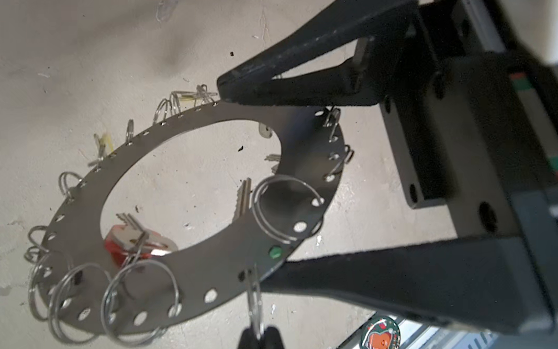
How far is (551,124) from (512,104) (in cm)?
1.2

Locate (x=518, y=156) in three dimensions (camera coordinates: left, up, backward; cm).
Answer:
(-6.4, 0.5, -10.0)

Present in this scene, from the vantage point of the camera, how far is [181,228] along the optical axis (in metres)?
0.34

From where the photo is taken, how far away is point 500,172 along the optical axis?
0.10 metres

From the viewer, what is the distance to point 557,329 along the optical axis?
89 mm

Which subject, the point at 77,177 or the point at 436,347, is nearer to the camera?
the point at 77,177

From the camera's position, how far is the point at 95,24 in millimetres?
287

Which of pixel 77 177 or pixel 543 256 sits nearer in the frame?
pixel 543 256

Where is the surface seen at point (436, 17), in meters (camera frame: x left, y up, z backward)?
(-0.059, 0.056, -0.132)

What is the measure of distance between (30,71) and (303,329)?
0.35m

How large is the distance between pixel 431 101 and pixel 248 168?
23.9 centimetres

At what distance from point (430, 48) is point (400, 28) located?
0.045 ft

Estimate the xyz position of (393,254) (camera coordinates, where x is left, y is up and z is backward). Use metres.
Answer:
(-0.031, -0.020, -0.101)

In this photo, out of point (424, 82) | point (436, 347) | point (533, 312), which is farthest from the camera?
point (436, 347)

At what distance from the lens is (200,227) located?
0.34 meters

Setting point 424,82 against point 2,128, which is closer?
point 424,82

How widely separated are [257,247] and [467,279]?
0.06 metres

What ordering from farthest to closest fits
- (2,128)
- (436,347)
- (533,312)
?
(436,347), (2,128), (533,312)

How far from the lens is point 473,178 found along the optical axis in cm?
10.9

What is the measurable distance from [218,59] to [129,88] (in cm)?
8.5

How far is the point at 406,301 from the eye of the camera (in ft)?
0.32

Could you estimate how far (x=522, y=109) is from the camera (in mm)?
104

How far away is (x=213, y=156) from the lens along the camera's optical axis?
1.101 ft
